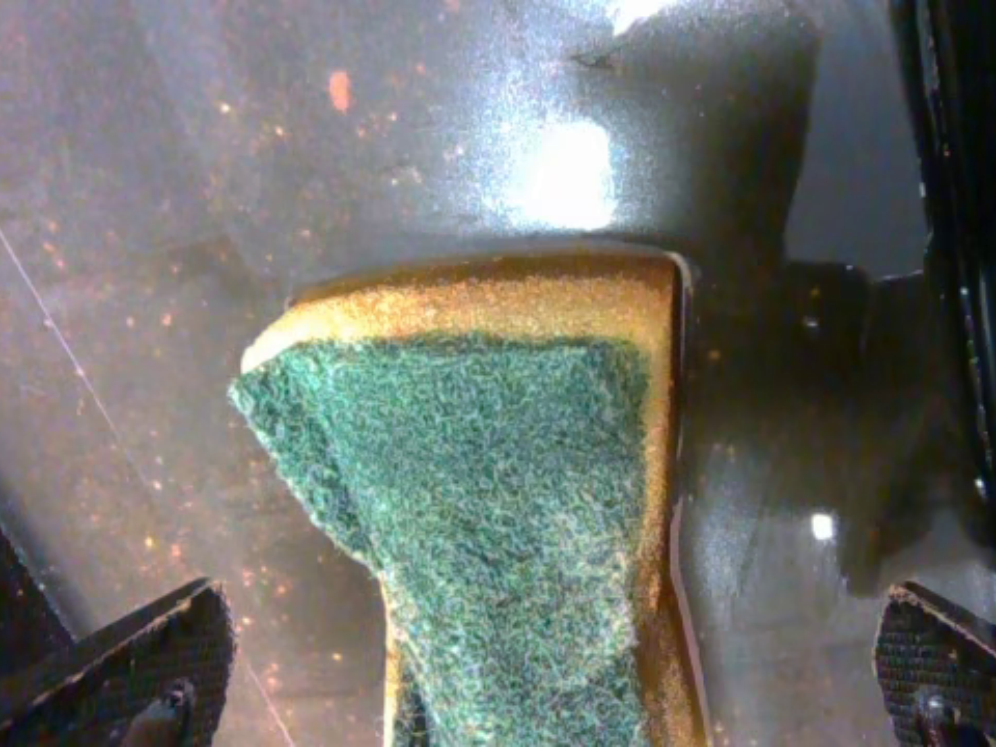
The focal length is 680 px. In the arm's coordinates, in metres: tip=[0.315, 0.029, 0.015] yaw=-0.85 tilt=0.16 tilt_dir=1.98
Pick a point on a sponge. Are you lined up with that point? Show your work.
Sponge: pixel (449, 393)
Where the gripper would land: (558, 584)
Error right in the image ≈ -0.015 m
Error up in the image ≈ 0.032 m
Image right, in the arm's axes = (cos(yaw), sin(yaw)) = (cos(-0.85), sin(-0.85)) = (0.660, -0.751)
Image up, in the arm's axes = (-sin(yaw), cos(yaw)) = (0.751, 0.660)
Move = error right × image right + error up × image up = -0.015 × (0.660, -0.751) + 0.032 × (0.751, 0.660) = (0.014, 0.032) m
New position = tip + move = (0.315, 0.029) + (0.014, 0.032) = (0.329, 0.061) m
Length of the move = √(0.014² + 0.032²) = 0.035 m
Lined up (within 0.02 m)? 0.035 ≥ 0.02, so no
